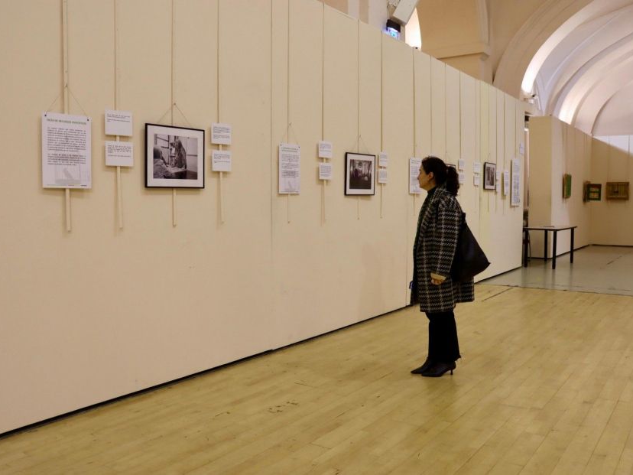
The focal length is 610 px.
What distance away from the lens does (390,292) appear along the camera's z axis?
8697 mm

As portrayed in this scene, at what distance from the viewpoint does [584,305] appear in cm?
931

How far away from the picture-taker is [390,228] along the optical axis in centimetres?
863

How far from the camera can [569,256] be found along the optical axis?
675 inches

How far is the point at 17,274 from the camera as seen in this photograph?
4.26 m

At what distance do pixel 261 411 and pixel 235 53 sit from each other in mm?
3371

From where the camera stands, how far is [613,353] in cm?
652

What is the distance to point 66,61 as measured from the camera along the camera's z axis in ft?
14.7

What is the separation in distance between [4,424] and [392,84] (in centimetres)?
643

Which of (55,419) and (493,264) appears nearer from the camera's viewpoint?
(55,419)

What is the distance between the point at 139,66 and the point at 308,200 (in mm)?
2550

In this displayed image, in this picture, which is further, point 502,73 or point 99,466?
point 502,73

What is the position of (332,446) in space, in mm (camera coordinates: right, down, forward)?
(104, 1380, 4038)

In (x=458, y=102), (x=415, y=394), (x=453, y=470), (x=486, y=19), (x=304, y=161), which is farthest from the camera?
(x=486, y=19)

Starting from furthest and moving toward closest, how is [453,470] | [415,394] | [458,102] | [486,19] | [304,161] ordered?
[486,19] > [458,102] > [304,161] > [415,394] > [453,470]

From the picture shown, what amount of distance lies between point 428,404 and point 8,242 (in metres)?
3.36

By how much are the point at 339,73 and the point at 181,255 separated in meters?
3.28

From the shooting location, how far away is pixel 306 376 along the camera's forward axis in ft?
18.5

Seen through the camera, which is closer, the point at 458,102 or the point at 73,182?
the point at 73,182

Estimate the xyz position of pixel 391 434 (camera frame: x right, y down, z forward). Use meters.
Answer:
(0.53, 1.38, 4.27)

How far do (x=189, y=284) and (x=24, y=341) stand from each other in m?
1.54

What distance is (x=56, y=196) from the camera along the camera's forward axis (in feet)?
14.7

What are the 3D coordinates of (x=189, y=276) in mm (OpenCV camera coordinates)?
(-1145, 351, 5513)
